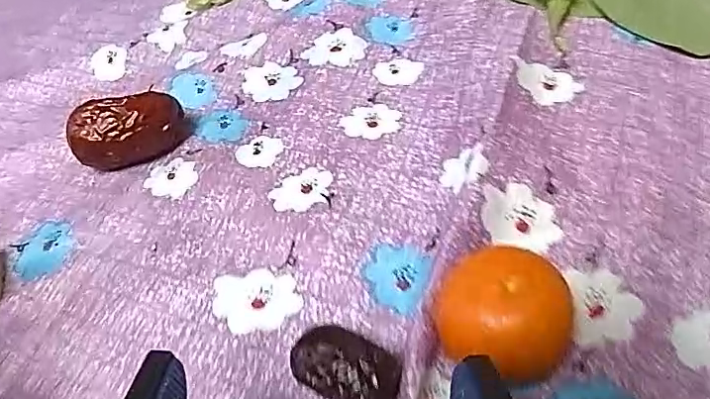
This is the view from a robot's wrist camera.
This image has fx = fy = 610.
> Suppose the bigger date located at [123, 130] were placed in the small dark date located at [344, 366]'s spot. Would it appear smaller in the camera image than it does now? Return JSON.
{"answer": "no"}
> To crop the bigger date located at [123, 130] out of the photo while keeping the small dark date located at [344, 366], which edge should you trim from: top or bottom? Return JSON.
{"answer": "top"}
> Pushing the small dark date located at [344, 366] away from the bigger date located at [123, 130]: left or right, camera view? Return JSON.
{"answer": "right"}
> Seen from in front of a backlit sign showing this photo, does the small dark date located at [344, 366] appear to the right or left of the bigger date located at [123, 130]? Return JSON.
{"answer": "right"}
